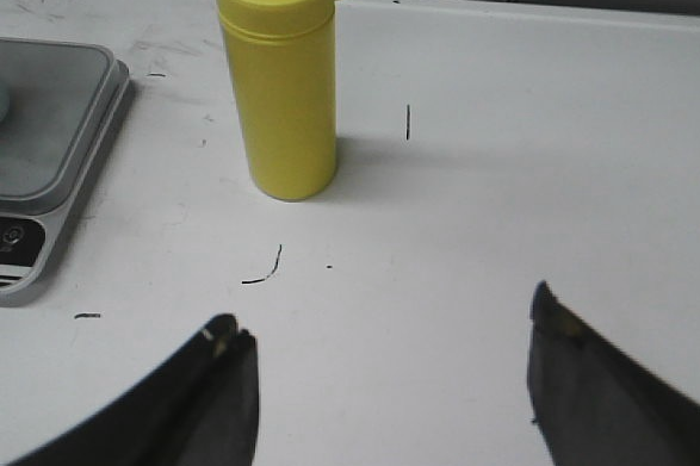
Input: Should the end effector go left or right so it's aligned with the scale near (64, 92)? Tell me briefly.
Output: Going by the photo, left.
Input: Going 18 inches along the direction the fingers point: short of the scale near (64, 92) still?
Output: No
